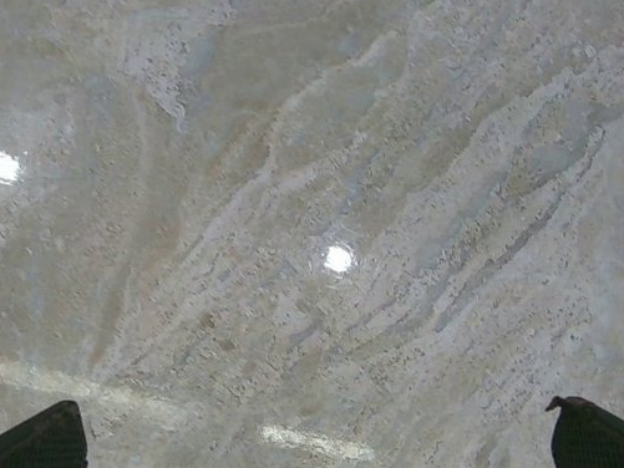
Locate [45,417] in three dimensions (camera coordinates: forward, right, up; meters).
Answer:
(0.081, -0.045, -0.031)

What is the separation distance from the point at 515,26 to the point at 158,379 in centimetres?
23.3

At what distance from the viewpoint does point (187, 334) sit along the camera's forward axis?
0.207 m

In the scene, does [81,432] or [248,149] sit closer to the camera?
[81,432]

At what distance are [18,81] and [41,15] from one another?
3.0 centimetres

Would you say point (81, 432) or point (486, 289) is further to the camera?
point (486, 289)

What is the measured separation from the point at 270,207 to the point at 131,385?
3.76 inches

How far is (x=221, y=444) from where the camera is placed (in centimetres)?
20.7

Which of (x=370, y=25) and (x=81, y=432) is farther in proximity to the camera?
(x=370, y=25)

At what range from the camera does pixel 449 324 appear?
0.226 metres

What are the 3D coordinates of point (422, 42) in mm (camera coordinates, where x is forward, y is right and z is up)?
(232, 52, 90)

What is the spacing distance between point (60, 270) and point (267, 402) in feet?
0.338

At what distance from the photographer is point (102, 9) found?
20.9cm

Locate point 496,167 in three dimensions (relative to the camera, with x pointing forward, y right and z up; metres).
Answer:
(0.234, 0.088, 0.032)

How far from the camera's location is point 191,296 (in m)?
0.208

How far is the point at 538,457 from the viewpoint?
23.0cm

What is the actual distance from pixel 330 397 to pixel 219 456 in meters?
0.054

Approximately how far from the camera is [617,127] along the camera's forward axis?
9.68 inches

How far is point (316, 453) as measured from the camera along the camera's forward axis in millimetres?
213

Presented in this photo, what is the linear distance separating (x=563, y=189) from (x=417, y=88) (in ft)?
0.287

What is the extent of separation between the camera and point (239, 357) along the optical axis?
210 mm
